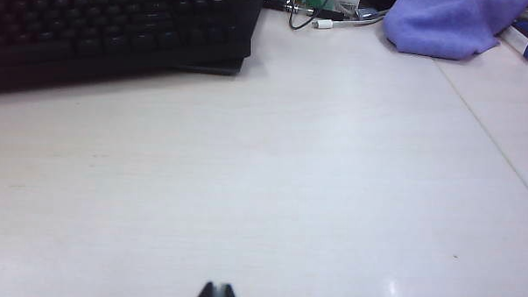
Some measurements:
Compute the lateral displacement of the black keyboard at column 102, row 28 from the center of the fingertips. 14.3 cm left
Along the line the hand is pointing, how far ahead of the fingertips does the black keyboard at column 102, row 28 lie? 31.7 cm
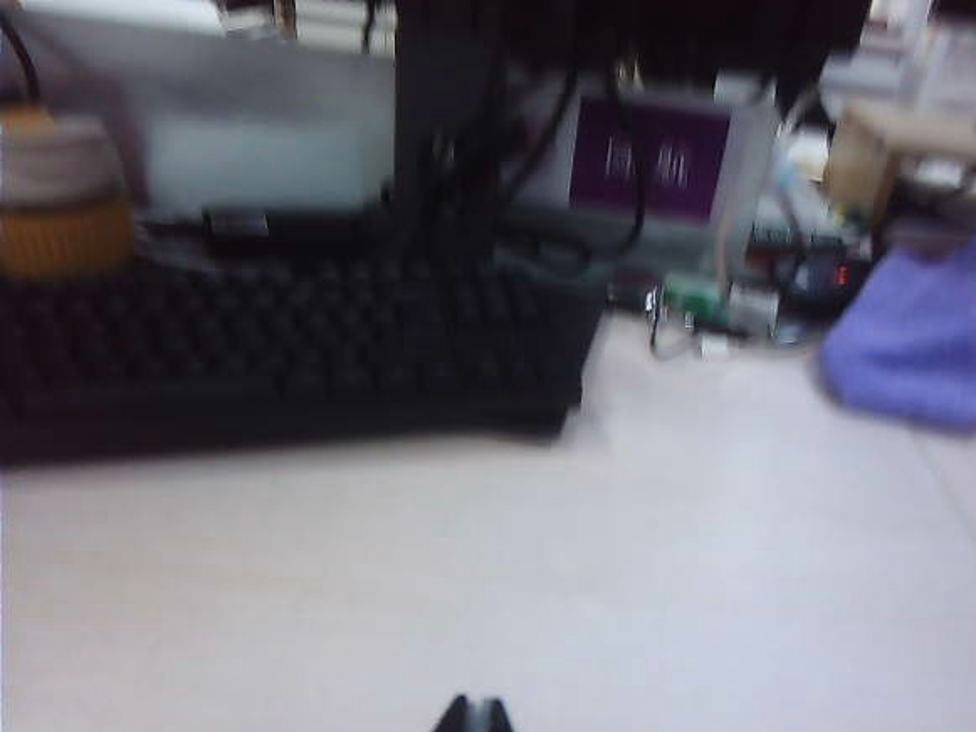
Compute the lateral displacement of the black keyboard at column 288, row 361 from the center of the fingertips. 13.7 cm left
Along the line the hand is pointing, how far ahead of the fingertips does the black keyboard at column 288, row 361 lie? 30.7 cm
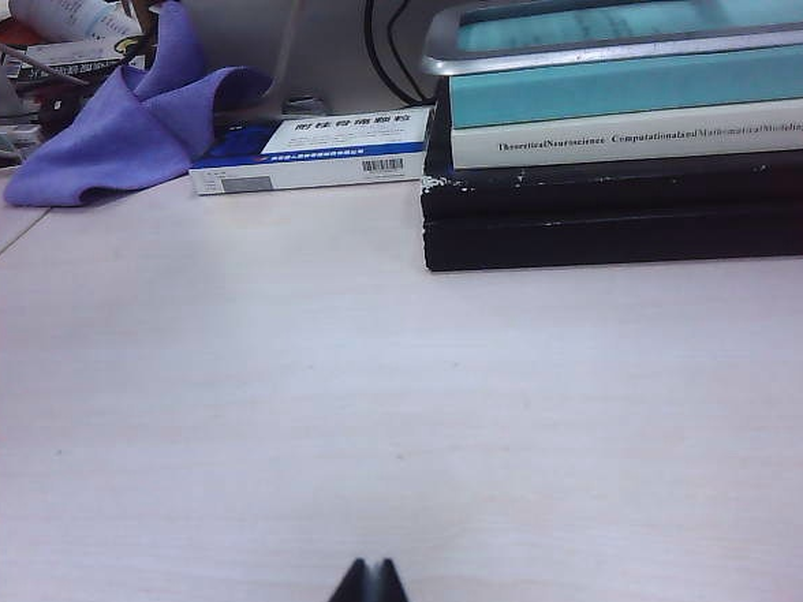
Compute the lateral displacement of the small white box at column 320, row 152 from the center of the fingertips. 8.5 cm left
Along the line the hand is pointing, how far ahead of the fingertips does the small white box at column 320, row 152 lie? 41.9 cm
